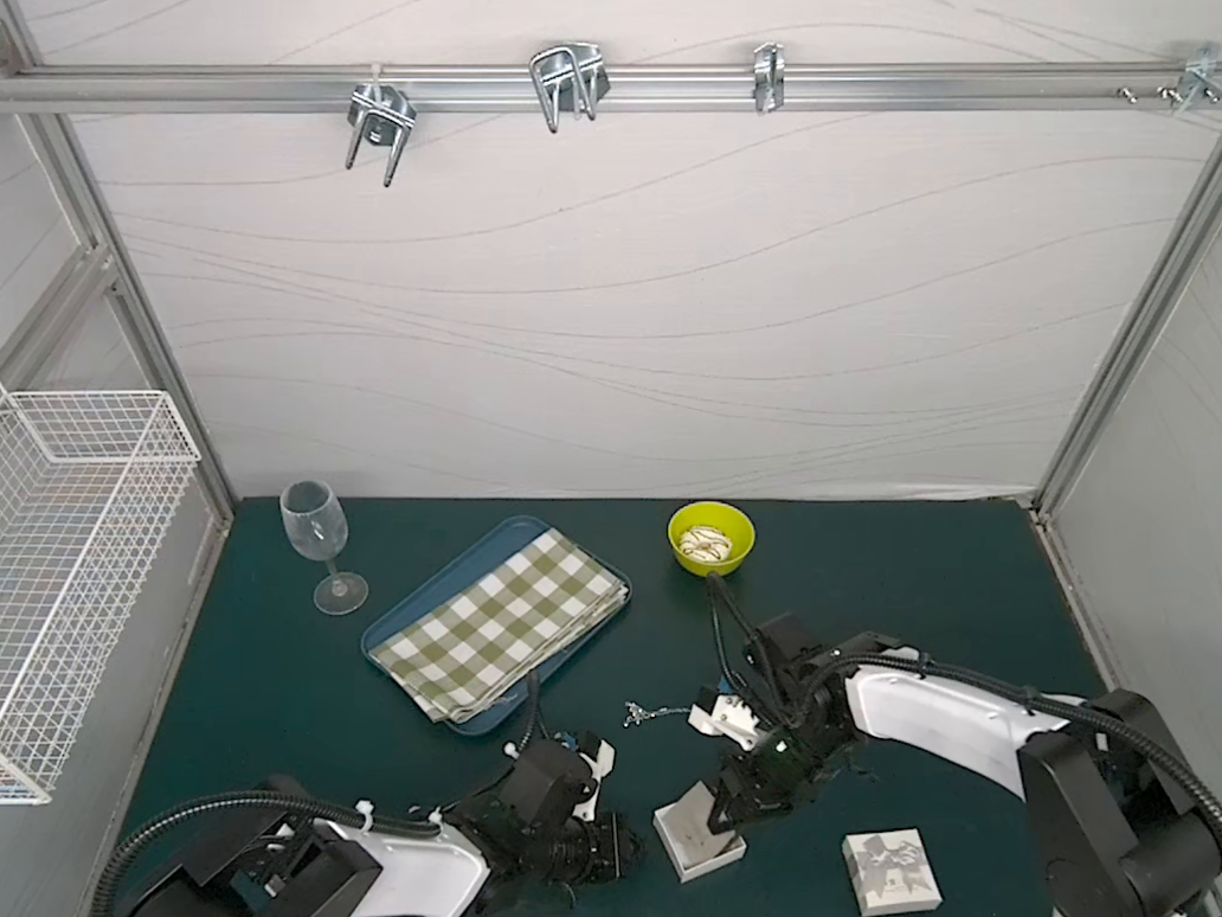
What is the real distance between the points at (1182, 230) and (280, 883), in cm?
109.0
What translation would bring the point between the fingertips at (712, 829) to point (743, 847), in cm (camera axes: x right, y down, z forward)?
3.2, 2.0, 0.5
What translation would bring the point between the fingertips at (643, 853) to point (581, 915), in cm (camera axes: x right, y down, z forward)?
-6.3, 5.0, -3.6
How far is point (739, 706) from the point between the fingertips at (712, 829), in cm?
13.2
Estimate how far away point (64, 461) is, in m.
0.825
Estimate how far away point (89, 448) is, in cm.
81.5
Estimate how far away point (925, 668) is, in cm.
63.6
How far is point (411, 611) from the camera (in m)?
1.106
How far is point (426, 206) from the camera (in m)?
0.923
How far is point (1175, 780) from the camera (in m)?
0.518
